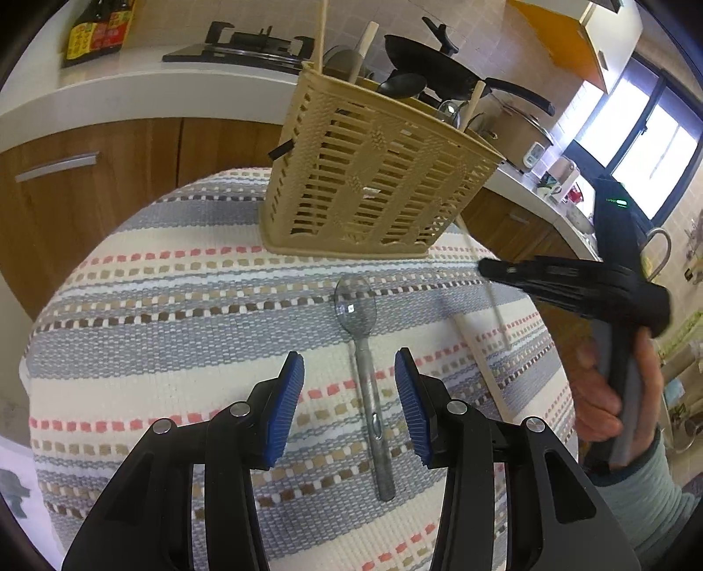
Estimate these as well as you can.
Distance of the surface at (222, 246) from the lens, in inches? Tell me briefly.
The camera is separated from the surface at (222, 246) by 7.9 inches.
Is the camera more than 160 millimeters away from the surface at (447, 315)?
Yes.
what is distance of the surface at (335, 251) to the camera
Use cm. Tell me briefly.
Along the camera's viewing axis, the surface at (335, 251) is 23.9 centimeters out.
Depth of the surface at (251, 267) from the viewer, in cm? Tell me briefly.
From where the picture was taken, the surface at (251, 267) is about 20.1 centimeters away.
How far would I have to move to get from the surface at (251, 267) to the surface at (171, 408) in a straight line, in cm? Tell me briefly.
The Euclidean distance from the surface at (251, 267) to the surface at (171, 408) measures 12.1 centimeters.
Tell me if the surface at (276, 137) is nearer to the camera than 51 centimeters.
Yes.
